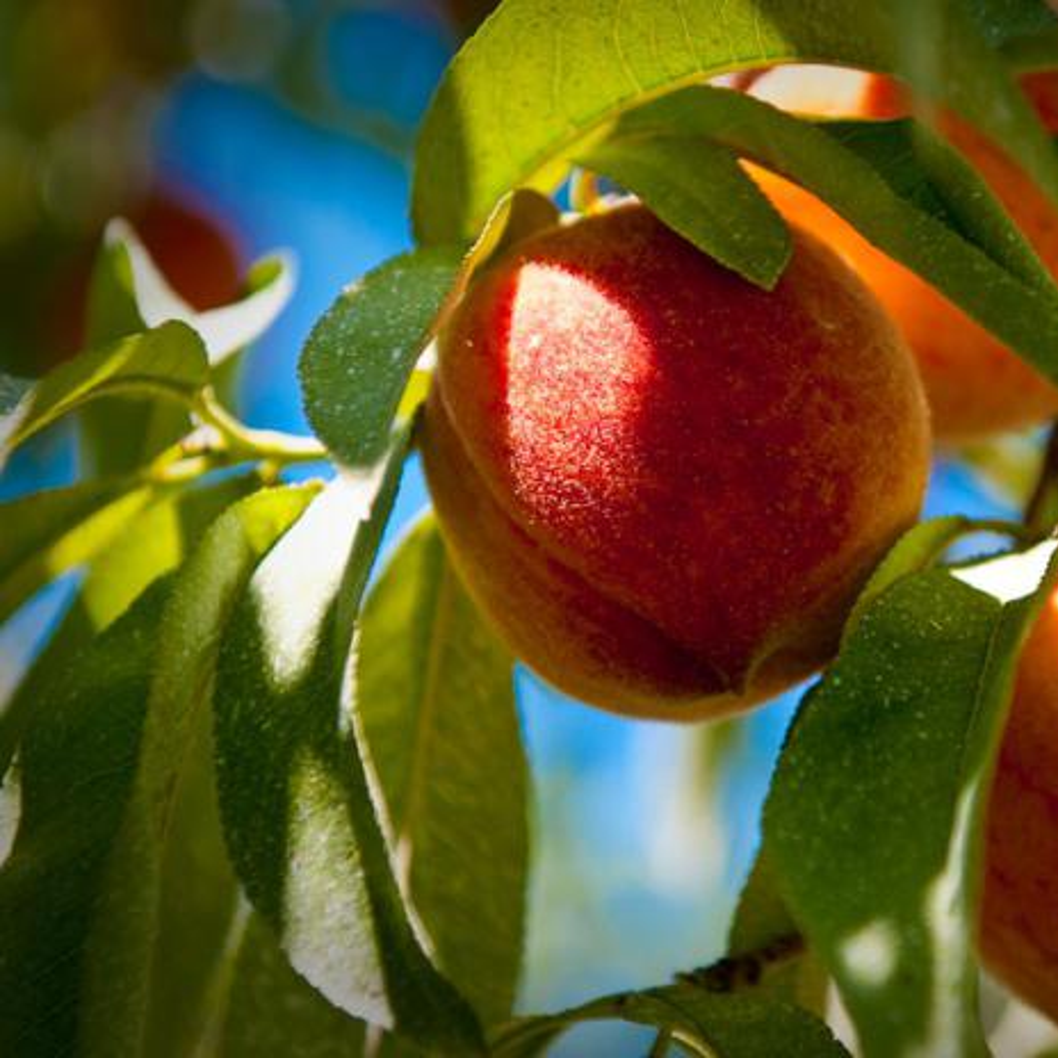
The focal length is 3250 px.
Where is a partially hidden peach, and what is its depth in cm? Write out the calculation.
Pixel: (669, 461)
Opposite edges: (450, 324), (860, 584)
Apparent size = √((860 - 450)² + (584 - 324)²) = 485 px
Physical size ≈ 6.6 cm
Depth = focal length × physical size / apparent size = 3250 × 6.6 / 485 = 44.2 cm
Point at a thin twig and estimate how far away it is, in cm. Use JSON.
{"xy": [1054, 473], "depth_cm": 53.6}
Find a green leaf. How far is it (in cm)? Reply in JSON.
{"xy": [936, 247], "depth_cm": 42.9}
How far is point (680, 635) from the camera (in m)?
0.44
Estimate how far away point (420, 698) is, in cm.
51.5
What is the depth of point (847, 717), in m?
0.41
